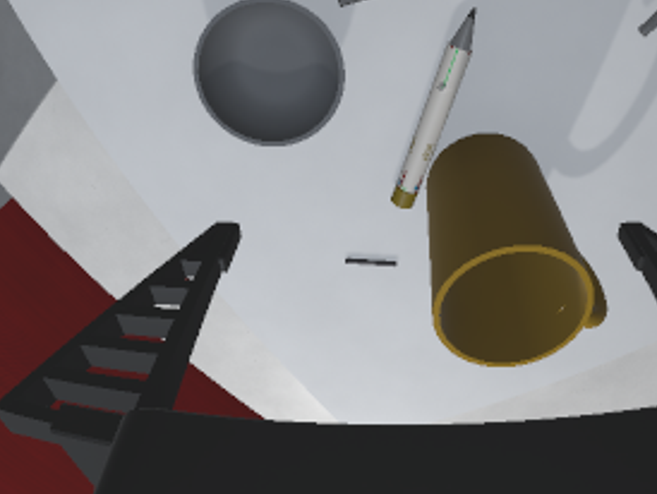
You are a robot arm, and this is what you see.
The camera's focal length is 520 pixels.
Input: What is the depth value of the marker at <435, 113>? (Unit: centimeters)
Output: approx. 27 cm
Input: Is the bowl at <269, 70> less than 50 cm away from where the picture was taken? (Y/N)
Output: Y
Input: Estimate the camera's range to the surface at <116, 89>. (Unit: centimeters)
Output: approx. 30 cm
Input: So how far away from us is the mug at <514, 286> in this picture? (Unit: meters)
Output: approx. 0.27 m
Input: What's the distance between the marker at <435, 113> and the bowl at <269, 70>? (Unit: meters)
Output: approx. 0.10 m
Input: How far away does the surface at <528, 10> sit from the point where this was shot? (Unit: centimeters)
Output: approx. 24 cm
